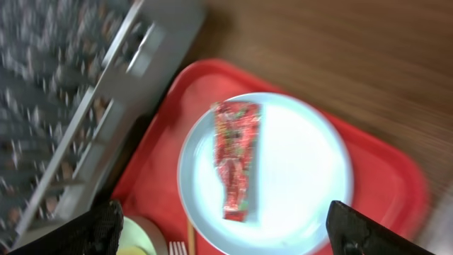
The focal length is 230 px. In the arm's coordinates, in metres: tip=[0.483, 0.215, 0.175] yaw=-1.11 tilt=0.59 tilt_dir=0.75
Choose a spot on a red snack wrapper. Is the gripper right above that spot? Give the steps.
Red snack wrapper: pixel (237, 159)
Going straight down, the gripper lands at: (254, 176)
Gap right in the image: about -0.018 m
Gap up in the image: about 0.020 m
Image right, in the arm's axes = (cos(yaw), sin(yaw)) = (cos(-1.11), sin(-1.11)) = (0.445, -0.896)
Image up, in the arm's axes = (-sin(yaw), cos(yaw)) = (0.896, 0.445)
Move = gap right * image right + gap up * image up = -0.018 * (0.445, -0.896) + 0.020 * (0.896, 0.445) = (0.010, 0.025) m
New position = tip + move = (0.483, 0.215) + (0.010, 0.025) = (0.493, 0.240) m
Length of the move = sqrt(0.010^2 + 0.025^2) = 0.027 m
Lined up (within 0.02 m)? 0.027 >= 0.02, so no
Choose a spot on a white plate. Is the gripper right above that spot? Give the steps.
White plate: pixel (297, 170)
Going straight down, the gripper lands at: (254, 176)
Gap right in the image: about 0.049 m
Gap up in the image: about 0.008 m
Image right, in the arm's axes = (cos(yaw), sin(yaw)) = (cos(-1.11), sin(-1.11)) = (0.445, -0.896)
Image up, in the arm's axes = (-sin(yaw), cos(yaw)) = (0.896, 0.445)
Move = gap right * image right + gap up * image up = 0.049 * (0.445, -0.896) + 0.008 * (0.896, 0.445) = (0.029, -0.040) m
New position = tip + move = (0.483, 0.215) + (0.029, -0.040) = (0.512, 0.175) m
Length of the move = sqrt(0.029^2 + (-0.040)^2) = 0.049 m
Lined up (within 0.02 m)? 0.049 >= 0.02, so no
